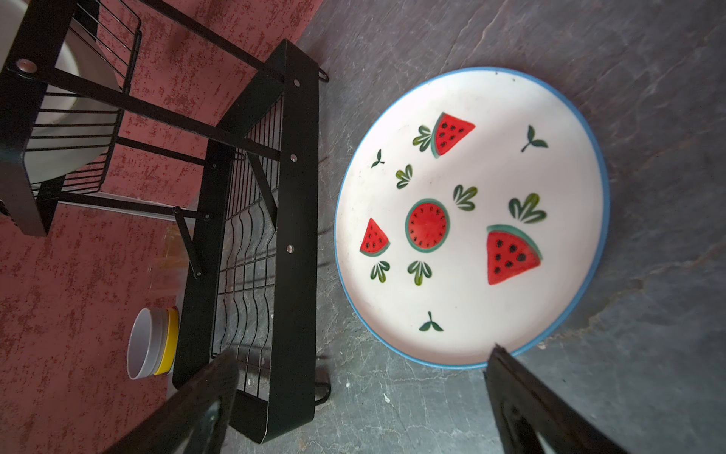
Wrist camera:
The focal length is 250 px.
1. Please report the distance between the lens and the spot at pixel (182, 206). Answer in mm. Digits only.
867
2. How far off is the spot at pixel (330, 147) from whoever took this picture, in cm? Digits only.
33.3
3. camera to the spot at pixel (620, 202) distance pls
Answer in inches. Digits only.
5.4
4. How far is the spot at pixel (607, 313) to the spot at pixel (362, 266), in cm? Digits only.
16.8
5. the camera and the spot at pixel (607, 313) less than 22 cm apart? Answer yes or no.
Yes
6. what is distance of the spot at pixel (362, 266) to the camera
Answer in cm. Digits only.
24.5
